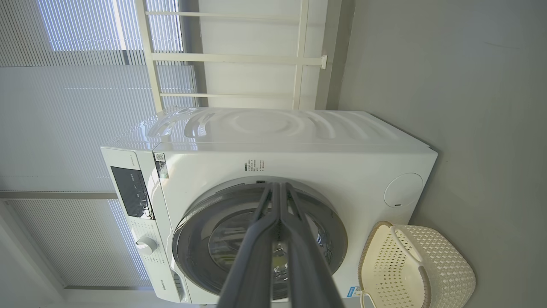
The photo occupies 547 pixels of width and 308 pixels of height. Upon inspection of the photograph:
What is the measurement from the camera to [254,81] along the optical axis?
3.857 ft

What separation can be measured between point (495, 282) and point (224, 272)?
0.62m

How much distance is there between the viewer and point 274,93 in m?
1.21

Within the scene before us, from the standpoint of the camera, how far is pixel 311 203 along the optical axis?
46.8 cm

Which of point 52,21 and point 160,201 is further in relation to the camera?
point 52,21

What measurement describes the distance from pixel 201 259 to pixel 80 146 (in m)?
1.40

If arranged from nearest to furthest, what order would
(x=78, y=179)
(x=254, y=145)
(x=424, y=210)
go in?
(x=254, y=145) → (x=424, y=210) → (x=78, y=179)

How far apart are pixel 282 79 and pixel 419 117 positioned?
75.3cm

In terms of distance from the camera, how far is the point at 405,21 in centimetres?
64.1

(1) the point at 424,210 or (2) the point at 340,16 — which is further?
(2) the point at 340,16

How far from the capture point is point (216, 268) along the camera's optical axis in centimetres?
60.8

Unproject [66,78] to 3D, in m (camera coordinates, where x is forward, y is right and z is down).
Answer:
(1.194, -1.224, -0.435)

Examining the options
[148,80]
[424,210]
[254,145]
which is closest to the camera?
[254,145]

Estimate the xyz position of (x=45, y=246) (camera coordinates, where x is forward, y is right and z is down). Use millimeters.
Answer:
(1727, -1987, 828)

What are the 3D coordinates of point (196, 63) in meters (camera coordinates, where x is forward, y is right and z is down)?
(1.123, -0.407, -0.476)

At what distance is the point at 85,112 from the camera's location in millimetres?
1282

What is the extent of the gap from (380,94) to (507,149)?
48.2 centimetres

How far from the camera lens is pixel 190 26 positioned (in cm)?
106.0

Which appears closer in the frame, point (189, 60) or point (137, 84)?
point (189, 60)

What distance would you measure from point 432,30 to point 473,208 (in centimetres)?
44.9

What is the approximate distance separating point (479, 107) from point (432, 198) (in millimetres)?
248

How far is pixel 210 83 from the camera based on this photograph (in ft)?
3.83

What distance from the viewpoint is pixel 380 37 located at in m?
0.79
